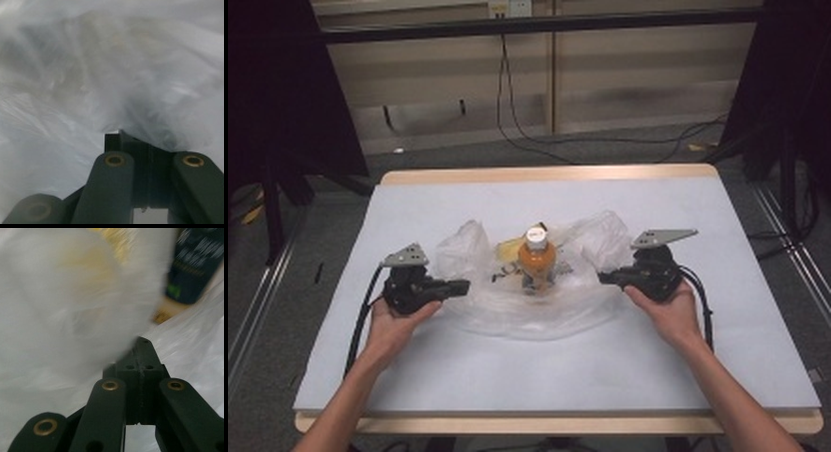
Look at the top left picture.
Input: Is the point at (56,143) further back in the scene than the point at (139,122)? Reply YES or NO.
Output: YES
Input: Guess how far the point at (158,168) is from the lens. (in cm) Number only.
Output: 7.9
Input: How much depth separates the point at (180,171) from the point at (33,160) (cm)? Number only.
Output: 10.6
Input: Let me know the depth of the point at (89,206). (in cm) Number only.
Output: 5.4
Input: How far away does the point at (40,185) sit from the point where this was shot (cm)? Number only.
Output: 16.2
